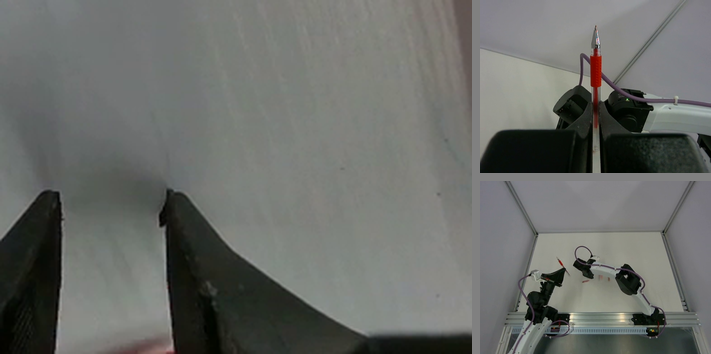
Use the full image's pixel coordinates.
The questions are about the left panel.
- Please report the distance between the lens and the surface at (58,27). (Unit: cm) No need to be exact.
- Close to 14 cm.
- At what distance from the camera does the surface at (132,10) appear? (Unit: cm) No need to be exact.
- I'd say 14 cm.
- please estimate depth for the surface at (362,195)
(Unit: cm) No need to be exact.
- Around 15 cm.
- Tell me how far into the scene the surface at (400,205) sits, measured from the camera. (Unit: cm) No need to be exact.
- The surface at (400,205) sits about 16 cm away.
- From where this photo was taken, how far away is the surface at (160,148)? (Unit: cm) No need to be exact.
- It's 15 cm away.
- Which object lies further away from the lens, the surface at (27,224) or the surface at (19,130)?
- My answer is the surface at (19,130).
